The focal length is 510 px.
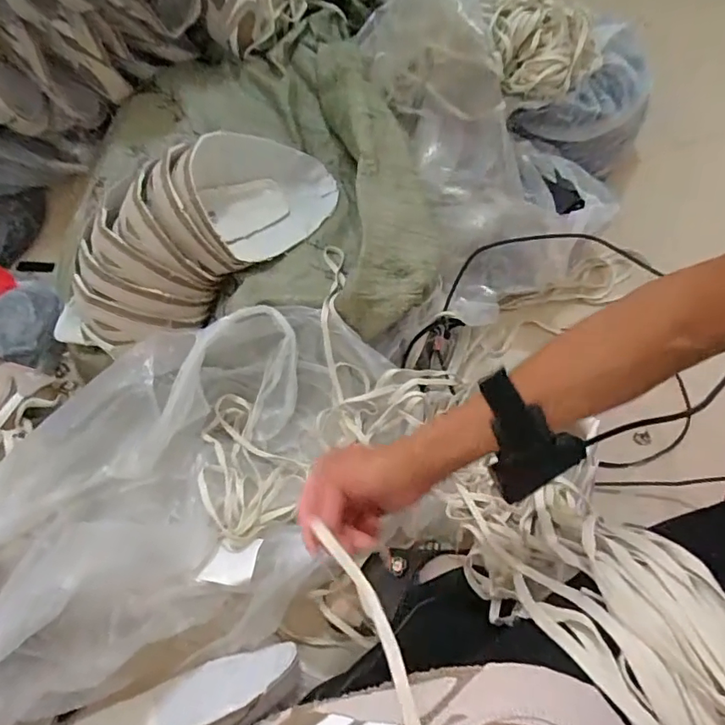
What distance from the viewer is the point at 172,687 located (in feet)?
1.862

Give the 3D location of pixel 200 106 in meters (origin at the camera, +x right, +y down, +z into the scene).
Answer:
(-0.240, -0.379, 0.754)

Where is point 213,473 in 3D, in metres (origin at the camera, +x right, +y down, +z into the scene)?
(-0.171, 0.127, 0.585)

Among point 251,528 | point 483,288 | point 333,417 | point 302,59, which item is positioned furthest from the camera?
point 302,59

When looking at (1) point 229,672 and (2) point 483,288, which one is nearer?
(1) point 229,672

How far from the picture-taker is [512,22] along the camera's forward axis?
68.3 cm

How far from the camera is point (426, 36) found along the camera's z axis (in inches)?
28.27

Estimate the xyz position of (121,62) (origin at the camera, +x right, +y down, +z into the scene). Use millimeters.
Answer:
(-365, -455, 773)

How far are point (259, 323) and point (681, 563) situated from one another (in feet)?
1.562

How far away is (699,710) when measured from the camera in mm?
241

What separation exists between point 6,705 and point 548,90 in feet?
2.949

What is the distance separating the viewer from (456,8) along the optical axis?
65.2 cm

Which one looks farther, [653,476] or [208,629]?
[653,476]

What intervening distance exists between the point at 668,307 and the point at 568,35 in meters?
0.541

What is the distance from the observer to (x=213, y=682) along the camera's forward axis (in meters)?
0.570

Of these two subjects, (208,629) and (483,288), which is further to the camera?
(483,288)

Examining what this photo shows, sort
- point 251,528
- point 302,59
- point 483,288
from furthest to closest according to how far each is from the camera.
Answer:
point 302,59
point 483,288
point 251,528

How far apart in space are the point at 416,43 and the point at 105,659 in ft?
2.754

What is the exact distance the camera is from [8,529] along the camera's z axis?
475 mm

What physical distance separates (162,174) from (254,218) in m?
0.146

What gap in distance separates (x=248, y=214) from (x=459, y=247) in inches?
11.78

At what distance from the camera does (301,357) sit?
0.638 metres

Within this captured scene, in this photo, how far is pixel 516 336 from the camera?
2.426 ft
